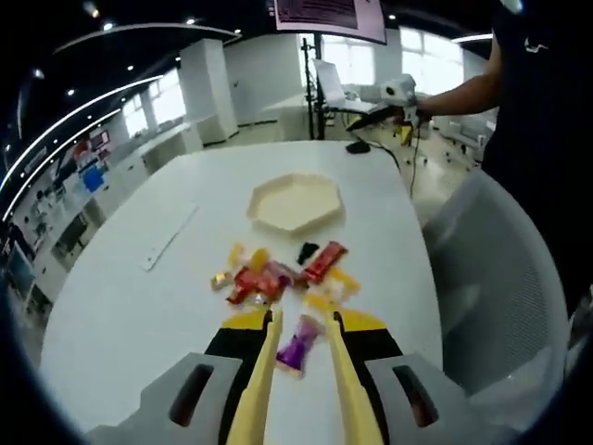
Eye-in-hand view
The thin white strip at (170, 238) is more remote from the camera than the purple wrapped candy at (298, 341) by 8.0 inches.
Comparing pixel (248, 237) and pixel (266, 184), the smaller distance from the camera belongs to pixel (248, 237).
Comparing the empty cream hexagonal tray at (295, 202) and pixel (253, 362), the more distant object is the empty cream hexagonal tray at (295, 202).
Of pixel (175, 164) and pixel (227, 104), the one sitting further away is pixel (227, 104).
